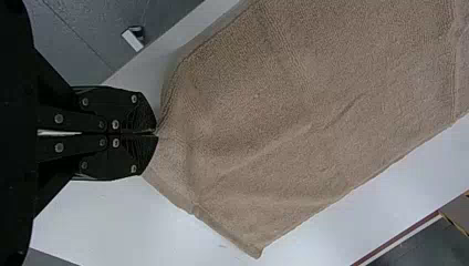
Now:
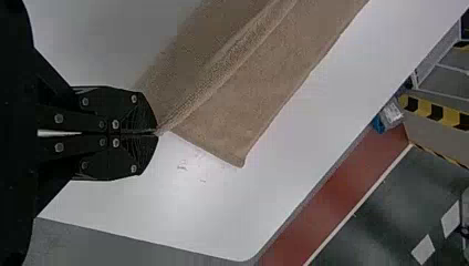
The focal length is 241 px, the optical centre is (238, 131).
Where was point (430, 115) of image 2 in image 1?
out of view
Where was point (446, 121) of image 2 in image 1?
out of view
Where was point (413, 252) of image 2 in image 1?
out of view
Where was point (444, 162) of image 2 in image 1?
out of view
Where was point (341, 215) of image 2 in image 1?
out of view
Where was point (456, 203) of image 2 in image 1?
out of view
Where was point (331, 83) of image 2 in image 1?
[381, 191]
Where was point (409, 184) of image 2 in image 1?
[428, 255]
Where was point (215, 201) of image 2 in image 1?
out of view
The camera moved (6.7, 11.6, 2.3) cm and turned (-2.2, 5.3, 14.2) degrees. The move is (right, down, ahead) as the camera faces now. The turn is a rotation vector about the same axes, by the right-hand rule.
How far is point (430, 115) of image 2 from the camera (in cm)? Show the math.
Match in image 1: out of view, so can't triangulate
Estimated depth ~ 191.6 cm
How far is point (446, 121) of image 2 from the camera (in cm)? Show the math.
Match in image 1: out of view, so can't triangulate
Estimated depth ~ 182.4 cm
